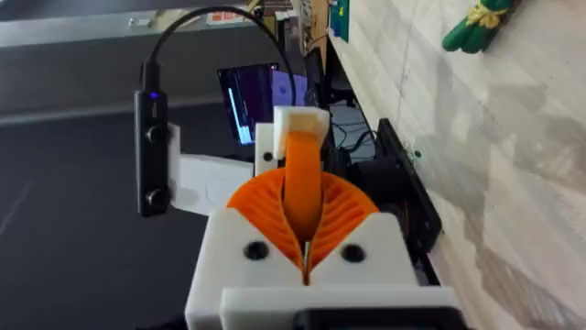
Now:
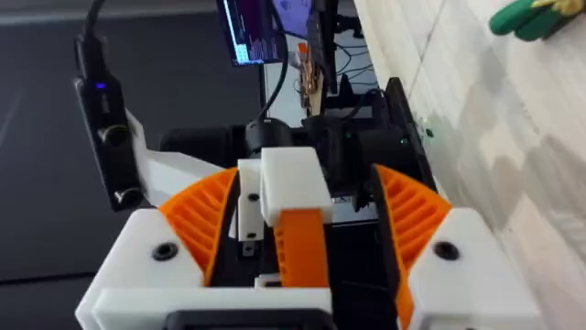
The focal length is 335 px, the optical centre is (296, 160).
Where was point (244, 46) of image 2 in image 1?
[246, 127]
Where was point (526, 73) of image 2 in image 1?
[477, 78]
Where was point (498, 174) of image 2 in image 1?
[474, 164]
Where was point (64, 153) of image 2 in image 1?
[67, 238]
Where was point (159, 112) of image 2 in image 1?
hidden
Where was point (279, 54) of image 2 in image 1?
hidden
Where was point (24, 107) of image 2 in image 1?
[33, 195]
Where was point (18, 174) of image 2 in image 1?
[18, 262]
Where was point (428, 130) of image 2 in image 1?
[416, 152]
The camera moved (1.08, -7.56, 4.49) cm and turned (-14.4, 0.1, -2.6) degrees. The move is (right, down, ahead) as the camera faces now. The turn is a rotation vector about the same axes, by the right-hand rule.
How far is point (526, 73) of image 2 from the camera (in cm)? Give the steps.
In image 1: (477, 78)
Lens distortion: small
With the camera's turn undone = (477, 78) rotated by (14.4, -0.1, 2.6) degrees = (500, -10)
Parallax in y = -10 - 73 = -83 px
Pixels from centre = -10 - 160 = -170 px
Depth = (focal length * move down - pixels from centre * move ahead) / parallax = (335 * (-7.56) - (-170) * 4.49) / (-83) = (-2532.6 - (-763.3)) / (-83) = -1769.3 / (-83) = 21.3 cm
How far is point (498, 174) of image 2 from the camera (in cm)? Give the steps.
In image 1: (474, 164)
Lens distortion: small
With the camera's turn undone = (474, 164) rotated by (14.4, -0.1, 2.6) degrees = (479, 87)
Parallax in y = 87 - 174 = -87 px
Pixels from centre = 87 - 160 = -73 px
Depth = (focal length * move down - pixels from centre * move ahead) / parallax = (335 * (-7.56) - (-73) * 4.49) / (-87) = (-2532.6 - (-327.77)) / (-87) = -2204.83 / (-87) = 25.3 cm
